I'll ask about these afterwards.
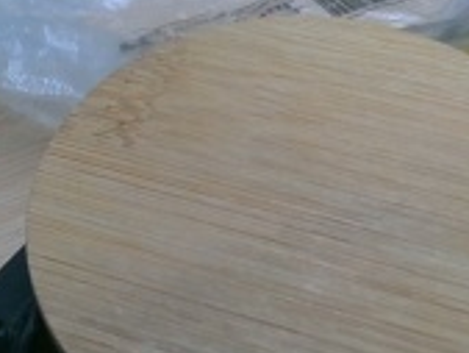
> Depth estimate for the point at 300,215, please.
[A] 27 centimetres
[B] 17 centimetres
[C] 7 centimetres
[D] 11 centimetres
[C] 7 centimetres
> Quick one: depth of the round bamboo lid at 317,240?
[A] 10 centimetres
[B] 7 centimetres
[B] 7 centimetres
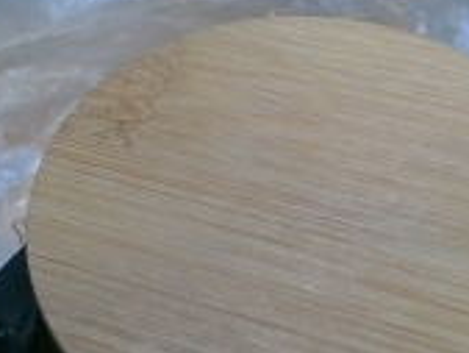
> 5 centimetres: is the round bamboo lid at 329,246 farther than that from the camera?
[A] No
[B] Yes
[B] Yes
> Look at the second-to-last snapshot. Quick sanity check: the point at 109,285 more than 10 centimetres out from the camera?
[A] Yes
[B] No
[B] No
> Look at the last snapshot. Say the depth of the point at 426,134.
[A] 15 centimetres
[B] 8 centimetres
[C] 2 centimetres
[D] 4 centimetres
[B] 8 centimetres
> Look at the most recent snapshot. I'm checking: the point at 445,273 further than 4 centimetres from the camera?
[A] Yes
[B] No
[A] Yes
